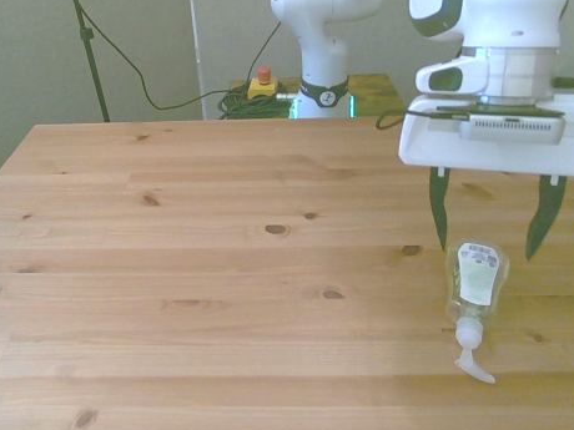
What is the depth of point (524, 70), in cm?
45.2
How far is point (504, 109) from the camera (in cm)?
47.5
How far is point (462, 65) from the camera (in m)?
0.477
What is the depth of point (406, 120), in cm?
51.7
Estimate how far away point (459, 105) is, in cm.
49.2
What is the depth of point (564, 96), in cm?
47.7
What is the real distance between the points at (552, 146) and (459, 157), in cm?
8.4
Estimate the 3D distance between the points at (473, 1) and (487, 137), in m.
0.136
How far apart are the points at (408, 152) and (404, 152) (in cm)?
0.4
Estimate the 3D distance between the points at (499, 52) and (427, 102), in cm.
8.0
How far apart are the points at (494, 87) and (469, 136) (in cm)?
6.0
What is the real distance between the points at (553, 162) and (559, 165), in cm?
0.6
